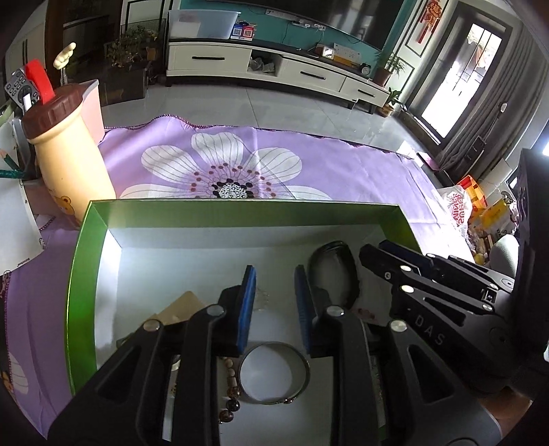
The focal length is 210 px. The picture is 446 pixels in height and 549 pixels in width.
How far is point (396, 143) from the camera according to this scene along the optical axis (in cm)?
167.7

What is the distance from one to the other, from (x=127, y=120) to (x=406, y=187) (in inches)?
54.74

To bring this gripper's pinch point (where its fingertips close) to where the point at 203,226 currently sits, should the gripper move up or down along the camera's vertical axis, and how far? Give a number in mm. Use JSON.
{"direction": "up", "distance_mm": 28}

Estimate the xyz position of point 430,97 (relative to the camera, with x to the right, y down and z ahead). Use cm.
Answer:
(206.5, -159.8, 187.5)

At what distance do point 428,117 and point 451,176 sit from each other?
110.4 cm

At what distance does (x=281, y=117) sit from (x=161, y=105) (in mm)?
816

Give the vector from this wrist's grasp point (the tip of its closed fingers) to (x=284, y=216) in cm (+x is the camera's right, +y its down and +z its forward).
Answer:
(0.8, -3.5, 3.9)

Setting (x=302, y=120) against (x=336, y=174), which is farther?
(x=302, y=120)

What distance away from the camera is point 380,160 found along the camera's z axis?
0.396 m

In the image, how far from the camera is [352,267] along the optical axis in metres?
0.213

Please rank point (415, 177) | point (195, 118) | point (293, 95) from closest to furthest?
point (415, 177) → point (195, 118) → point (293, 95)

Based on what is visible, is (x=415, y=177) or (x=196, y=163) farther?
(x=415, y=177)

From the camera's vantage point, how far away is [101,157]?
150mm

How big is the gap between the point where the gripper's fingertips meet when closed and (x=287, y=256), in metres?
0.078

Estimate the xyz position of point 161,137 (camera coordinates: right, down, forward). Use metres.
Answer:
(-0.165, -0.117, 0.260)

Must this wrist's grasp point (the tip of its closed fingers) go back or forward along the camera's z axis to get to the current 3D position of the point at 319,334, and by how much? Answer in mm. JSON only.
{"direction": "back", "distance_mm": 60}

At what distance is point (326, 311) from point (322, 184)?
0.236 metres

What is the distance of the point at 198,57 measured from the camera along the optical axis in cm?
109.8

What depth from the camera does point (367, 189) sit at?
1.042 ft

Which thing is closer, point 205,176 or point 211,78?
point 205,176

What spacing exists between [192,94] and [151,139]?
51.28 inches

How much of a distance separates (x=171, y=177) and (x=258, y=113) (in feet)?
3.977

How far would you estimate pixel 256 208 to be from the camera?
0.500 ft

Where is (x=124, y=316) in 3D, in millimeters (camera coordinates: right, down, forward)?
(-127, 83, 131)

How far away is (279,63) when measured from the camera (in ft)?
4.298

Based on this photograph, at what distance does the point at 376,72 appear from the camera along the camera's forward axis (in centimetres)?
163.0

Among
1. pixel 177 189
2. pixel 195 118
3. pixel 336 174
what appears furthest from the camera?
pixel 195 118
